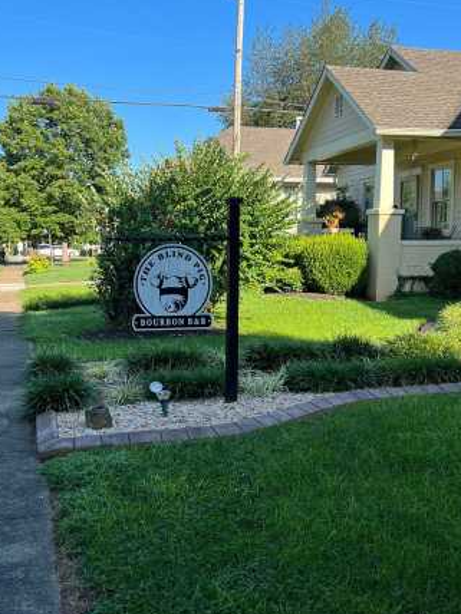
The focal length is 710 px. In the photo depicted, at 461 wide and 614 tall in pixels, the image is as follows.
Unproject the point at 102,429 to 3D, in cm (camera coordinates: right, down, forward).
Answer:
(-95, 91, 522)

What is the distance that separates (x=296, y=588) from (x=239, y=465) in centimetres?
152

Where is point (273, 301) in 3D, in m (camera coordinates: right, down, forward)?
(0.82, -0.09, 13.72)

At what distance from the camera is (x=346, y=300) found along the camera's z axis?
1435cm

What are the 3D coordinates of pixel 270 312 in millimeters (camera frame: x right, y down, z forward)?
(672, 88, 12091)

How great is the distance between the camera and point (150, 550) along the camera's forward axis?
3159 mm

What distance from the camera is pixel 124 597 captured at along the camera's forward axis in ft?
9.06

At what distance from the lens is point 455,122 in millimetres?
15739

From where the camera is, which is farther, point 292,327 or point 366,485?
point 292,327

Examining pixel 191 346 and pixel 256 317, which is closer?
pixel 191 346

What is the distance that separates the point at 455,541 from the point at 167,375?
3567 mm

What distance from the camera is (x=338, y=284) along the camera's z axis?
1509 cm

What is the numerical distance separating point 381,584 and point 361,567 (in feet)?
0.48

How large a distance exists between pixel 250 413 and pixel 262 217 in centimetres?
730

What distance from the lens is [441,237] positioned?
17.8m

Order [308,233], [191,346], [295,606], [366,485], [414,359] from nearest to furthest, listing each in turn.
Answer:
1. [295,606]
2. [366,485]
3. [414,359]
4. [191,346]
5. [308,233]

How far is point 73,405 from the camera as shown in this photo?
5.93m

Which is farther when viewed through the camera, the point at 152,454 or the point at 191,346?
the point at 191,346

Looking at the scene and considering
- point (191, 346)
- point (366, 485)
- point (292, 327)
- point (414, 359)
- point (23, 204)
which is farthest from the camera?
point (23, 204)

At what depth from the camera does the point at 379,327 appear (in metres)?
10.4

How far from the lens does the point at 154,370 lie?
7066 millimetres

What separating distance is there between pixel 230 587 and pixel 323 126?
60.0ft

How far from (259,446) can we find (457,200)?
14312 millimetres
